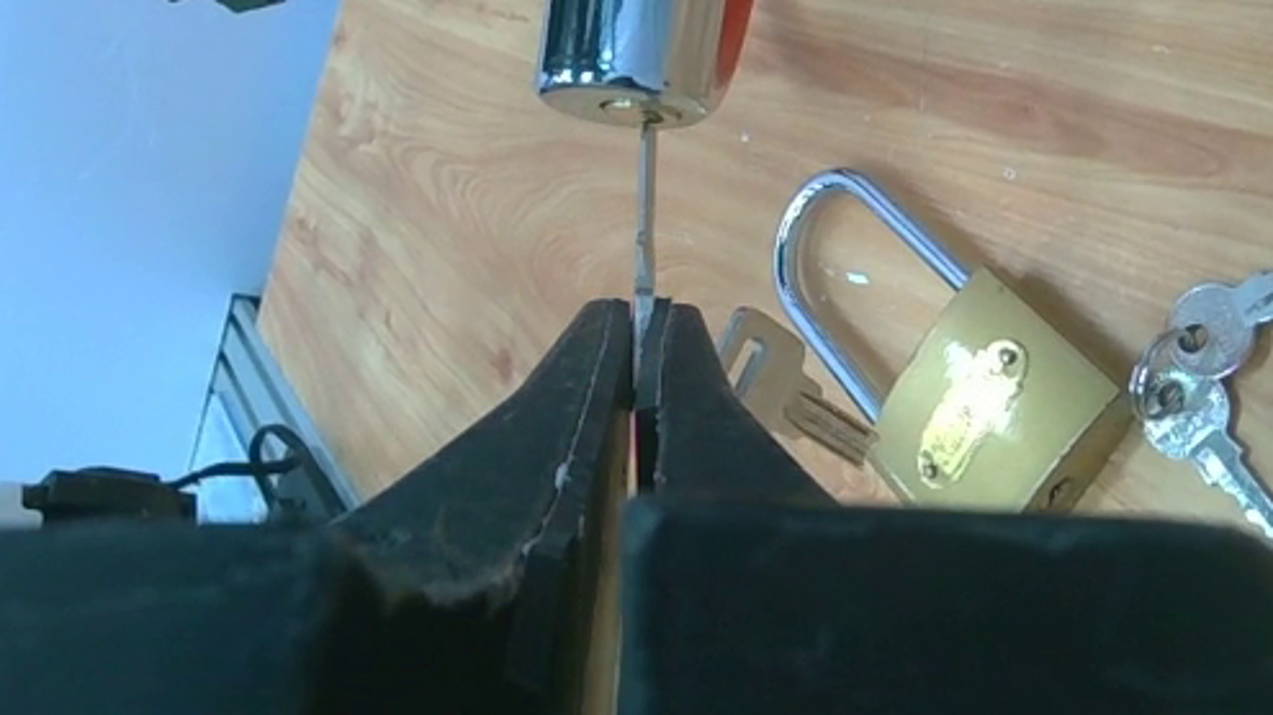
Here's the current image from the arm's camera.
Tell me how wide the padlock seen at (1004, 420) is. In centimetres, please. 4.6 centimetres
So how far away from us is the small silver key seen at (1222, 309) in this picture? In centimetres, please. 21.4 centimetres
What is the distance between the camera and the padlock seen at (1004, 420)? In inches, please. 9.2 inches
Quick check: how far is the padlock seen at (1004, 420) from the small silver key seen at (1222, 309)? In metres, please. 0.049 metres
